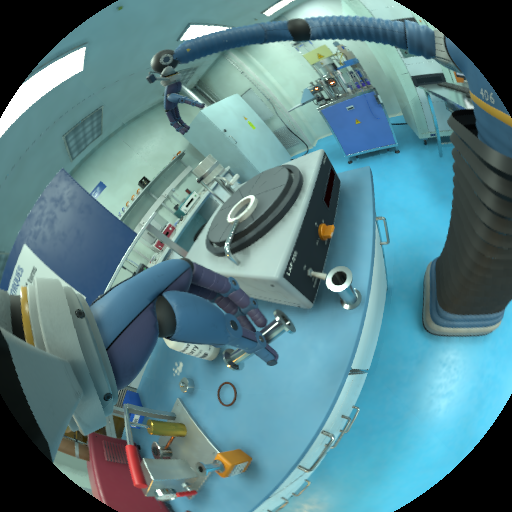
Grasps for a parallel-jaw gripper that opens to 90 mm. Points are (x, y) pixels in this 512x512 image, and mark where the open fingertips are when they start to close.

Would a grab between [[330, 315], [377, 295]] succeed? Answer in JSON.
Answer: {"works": false, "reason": "slips"}

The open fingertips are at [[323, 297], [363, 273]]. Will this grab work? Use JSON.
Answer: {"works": true}

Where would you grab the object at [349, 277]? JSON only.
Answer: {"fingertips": [[328, 297], [360, 276]]}

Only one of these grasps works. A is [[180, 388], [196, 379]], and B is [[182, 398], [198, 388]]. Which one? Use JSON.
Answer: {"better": "A", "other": "slips"}

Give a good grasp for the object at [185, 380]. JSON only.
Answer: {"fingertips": [[187, 396], [189, 375]]}

